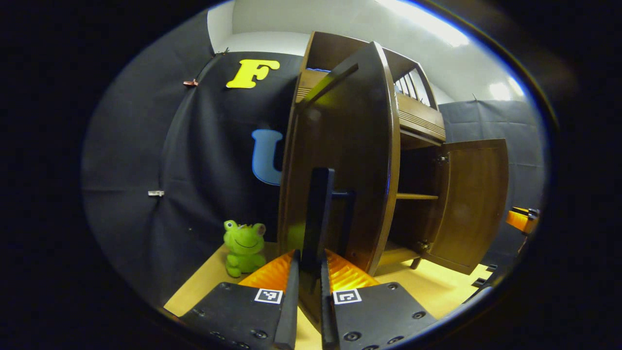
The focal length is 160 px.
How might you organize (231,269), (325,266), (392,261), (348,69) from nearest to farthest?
(325,266) < (348,69) < (231,269) < (392,261)

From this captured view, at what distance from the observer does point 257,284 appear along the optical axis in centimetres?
7.0

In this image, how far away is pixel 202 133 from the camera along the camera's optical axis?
2.102 ft

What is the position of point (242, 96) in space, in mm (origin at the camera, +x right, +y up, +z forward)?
(-375, 509, 693)

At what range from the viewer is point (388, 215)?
109mm

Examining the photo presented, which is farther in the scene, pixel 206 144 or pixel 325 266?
pixel 206 144

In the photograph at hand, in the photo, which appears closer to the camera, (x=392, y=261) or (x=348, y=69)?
(x=348, y=69)

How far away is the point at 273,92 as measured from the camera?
74.6 centimetres

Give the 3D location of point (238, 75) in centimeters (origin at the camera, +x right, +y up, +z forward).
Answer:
(-43.3, 71.0, 67.3)

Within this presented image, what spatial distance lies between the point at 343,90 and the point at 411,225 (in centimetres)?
67.4

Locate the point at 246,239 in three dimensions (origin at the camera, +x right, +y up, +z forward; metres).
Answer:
(-0.194, -0.212, 0.409)

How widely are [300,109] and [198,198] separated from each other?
714 millimetres

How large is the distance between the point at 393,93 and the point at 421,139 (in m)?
0.439

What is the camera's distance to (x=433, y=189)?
17.92 inches

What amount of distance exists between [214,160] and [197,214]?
343mm

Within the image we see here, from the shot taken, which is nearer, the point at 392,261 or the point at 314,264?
the point at 314,264

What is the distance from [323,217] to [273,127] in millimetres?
760

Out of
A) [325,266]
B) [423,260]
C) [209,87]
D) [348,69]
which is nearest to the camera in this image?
[325,266]

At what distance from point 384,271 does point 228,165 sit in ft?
2.995

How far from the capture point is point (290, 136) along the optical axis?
0.357 meters

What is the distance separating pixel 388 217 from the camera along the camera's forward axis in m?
0.109

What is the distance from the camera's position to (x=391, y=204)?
0.109 meters

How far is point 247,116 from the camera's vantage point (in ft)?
2.332
